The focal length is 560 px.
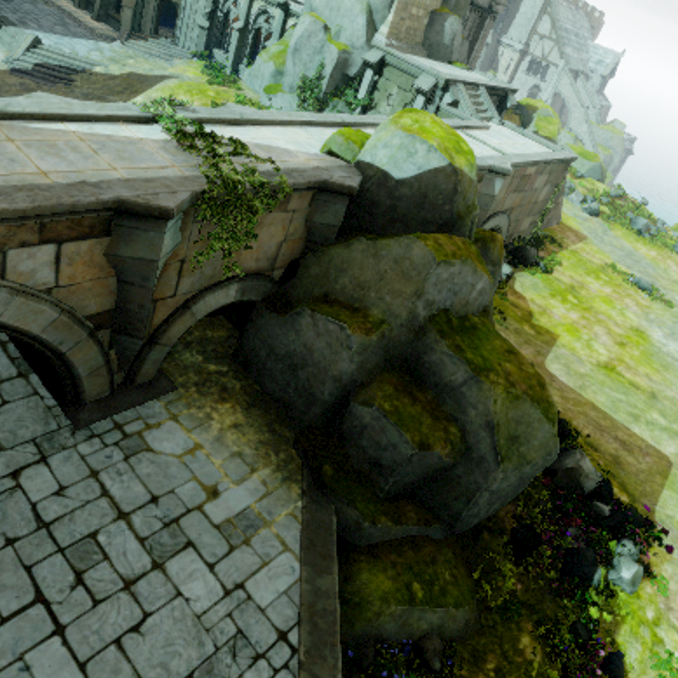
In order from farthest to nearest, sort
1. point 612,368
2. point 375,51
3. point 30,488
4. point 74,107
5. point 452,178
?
point 375,51 → point 612,368 → point 452,178 → point 74,107 → point 30,488

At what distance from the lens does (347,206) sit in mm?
14483

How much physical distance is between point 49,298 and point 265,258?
16.7 feet

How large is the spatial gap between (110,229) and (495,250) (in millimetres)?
10009

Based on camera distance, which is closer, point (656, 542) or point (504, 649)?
point (504, 649)

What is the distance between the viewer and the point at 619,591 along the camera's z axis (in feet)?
41.6

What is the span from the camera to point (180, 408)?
12.9m

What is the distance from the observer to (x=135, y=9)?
110 ft

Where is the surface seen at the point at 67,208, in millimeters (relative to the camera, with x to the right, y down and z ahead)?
(-4212, -2075, 8596)

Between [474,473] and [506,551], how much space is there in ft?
7.20

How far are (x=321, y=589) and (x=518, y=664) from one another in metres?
4.50

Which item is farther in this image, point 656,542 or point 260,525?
point 656,542

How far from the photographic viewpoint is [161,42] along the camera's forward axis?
3481 centimetres

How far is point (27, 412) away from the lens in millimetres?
11583

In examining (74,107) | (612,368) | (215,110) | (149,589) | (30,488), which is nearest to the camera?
(149,589)

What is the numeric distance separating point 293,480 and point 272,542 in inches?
60.1

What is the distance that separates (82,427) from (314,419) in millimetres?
4819

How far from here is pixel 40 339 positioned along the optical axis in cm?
997

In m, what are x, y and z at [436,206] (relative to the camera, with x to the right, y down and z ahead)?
(2.46, -3.37, 13.58)

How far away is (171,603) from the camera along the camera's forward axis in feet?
32.1

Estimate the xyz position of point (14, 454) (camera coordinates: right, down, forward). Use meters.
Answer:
(-5.94, 2.01, 10.85)

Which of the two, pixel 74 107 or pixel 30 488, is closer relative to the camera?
pixel 30 488

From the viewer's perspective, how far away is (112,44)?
109 ft
